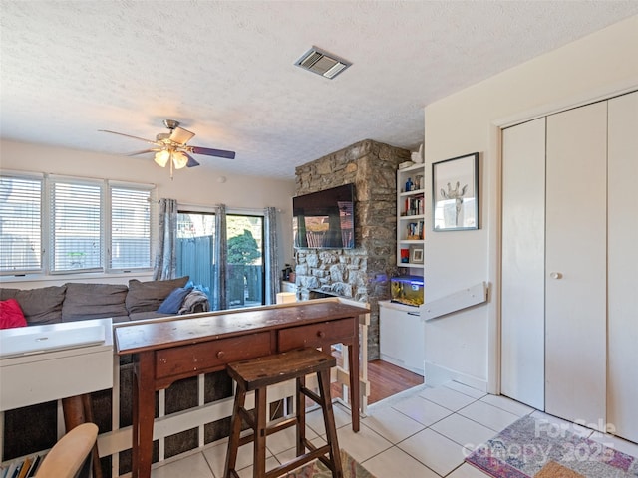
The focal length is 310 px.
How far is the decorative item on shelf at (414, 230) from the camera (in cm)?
390.4
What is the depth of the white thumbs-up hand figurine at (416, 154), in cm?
372.5
